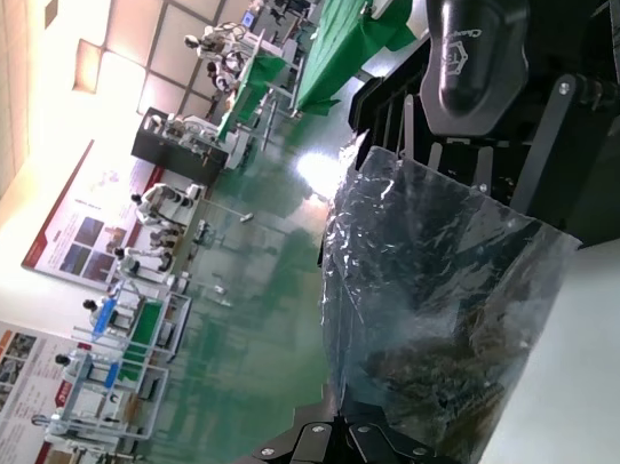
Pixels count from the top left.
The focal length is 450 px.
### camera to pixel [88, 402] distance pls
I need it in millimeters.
6200 millimeters, roughly.

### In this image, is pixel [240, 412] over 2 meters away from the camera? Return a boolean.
True

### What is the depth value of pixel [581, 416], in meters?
Its depth is about 0.403 meters.

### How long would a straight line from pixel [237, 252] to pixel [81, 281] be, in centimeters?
332.4 centimeters

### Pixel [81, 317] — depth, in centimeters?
I'd estimate 708.9 centimeters.

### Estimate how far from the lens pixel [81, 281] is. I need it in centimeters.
It's roughly 723.7 centimeters from the lens.

